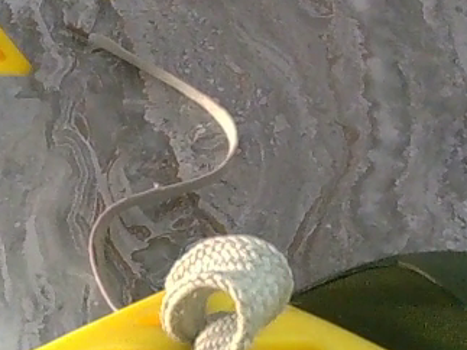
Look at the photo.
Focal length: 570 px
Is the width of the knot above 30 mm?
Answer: No
